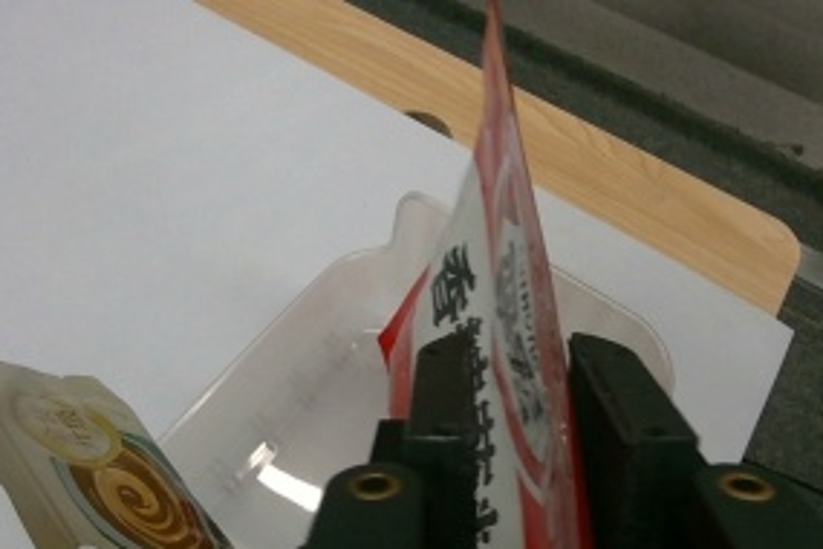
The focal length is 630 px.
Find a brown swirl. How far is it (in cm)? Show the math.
Location: (145, 509)
Endpoints: (122, 531), (171, 482)
Apparent size = sqrt((171 - 122)^2 + (531 - 482)^2) = 69 px
Real size: about 1.7 cm
Depth = focal length * real size / apparent size = 630 * 1.7 / 69 = 15.5 cm
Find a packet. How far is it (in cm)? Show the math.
Location: (99, 498)
Endpoints: (15, 506), (134, 415)
Apparent size = sqrt((134 - 15)^2 + (506 - 415)^2) = 150 px
Real size: about 3.4 cm
Depth = focal length * real size / apparent size = 630 * 3.4 / 150 = 14.3 cm
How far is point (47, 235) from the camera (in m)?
0.32
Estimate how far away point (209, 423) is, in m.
0.26
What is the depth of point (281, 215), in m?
0.34
